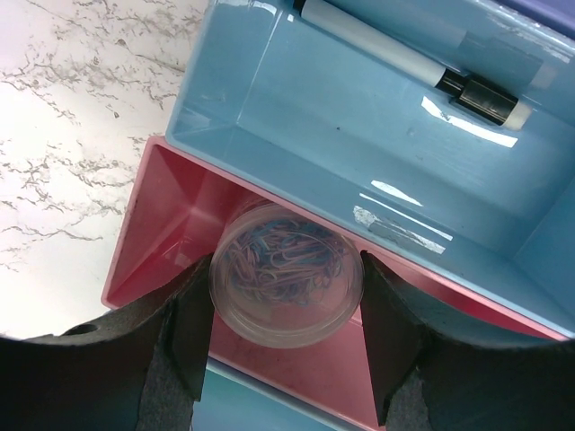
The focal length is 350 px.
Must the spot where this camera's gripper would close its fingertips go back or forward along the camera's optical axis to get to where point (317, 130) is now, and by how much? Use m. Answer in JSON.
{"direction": "forward", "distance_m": 0.023}

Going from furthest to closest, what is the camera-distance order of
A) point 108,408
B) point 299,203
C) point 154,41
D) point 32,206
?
point 32,206, point 154,41, point 299,203, point 108,408

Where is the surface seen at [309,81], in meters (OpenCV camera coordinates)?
(0.008, -0.064, 0.166)

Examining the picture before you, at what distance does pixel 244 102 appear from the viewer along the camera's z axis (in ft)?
0.562

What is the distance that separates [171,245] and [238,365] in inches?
2.98

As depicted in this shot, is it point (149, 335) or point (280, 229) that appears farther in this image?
point (280, 229)

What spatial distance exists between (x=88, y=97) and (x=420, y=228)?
18.8 cm

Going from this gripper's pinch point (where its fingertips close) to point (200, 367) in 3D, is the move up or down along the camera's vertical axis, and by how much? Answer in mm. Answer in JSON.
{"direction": "down", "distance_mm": 31}

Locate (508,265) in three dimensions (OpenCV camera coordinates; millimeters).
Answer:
(105, 24, 170)

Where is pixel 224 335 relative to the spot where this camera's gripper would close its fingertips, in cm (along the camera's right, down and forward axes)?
(-2.8, 3.2, 0.0)

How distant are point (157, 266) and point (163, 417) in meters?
0.096

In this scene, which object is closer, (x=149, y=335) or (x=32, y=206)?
(x=149, y=335)

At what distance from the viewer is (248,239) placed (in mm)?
133

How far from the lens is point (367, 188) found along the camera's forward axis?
0.177 meters

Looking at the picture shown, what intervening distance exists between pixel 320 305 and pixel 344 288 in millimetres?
12

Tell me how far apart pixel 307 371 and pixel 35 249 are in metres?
0.194

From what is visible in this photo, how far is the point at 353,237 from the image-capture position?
0.116 meters

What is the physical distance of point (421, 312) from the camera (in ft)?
0.277

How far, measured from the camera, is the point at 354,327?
200mm

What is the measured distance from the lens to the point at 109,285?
5.33 inches

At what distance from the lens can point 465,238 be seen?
0.178 m

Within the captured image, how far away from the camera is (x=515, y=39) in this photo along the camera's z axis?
103mm

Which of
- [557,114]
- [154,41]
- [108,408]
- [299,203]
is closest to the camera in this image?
[108,408]

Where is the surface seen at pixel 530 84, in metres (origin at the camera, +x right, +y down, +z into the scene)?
(0.094, -0.052, 0.137)

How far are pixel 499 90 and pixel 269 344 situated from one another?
14.2 centimetres

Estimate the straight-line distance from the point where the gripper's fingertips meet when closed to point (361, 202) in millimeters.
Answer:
41

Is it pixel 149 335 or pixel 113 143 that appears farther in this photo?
pixel 113 143
